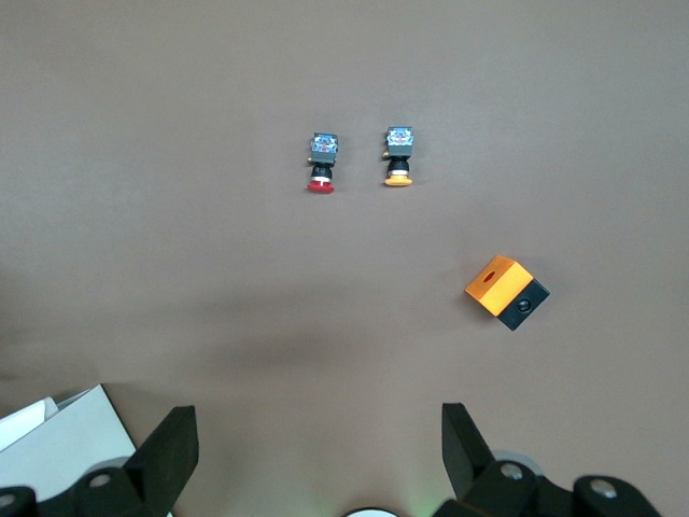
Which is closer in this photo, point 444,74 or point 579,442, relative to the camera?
point 444,74

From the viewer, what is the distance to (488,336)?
2.074 ft

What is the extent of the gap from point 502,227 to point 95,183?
60.5cm

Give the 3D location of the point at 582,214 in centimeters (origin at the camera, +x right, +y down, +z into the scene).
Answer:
(34.3, -6.6, 60.3)

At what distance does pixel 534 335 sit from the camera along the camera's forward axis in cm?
63.0

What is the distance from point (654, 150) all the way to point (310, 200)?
496 millimetres

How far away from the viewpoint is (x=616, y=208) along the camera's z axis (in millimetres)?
600

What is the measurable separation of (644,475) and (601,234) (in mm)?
397

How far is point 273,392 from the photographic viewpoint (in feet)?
2.15

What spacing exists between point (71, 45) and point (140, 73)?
10.4 cm

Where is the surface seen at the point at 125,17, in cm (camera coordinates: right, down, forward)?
(-31.2, -34.1, 58.0)

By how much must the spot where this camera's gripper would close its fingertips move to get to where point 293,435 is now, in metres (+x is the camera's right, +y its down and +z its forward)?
(-0.075, 0.221, 0.499)

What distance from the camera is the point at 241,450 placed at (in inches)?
26.34

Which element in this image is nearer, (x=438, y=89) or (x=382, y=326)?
(x=438, y=89)

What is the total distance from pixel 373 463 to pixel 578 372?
13.86 inches

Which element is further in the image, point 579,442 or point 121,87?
point 579,442

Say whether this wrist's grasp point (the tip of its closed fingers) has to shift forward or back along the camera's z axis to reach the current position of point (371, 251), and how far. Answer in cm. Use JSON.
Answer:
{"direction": "forward", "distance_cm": 45.5}

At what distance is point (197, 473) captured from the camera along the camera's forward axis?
67.6 cm

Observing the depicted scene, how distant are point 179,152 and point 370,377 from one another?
443 mm

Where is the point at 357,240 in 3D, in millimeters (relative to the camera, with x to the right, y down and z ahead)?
(16, -29, 617)

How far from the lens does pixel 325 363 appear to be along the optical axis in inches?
25.39

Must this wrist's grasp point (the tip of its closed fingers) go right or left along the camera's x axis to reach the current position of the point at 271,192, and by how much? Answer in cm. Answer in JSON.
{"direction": "left", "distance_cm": 9.9}

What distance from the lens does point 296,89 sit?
0.59m

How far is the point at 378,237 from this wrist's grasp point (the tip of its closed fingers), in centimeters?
46.5

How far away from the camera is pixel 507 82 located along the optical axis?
57.9 cm
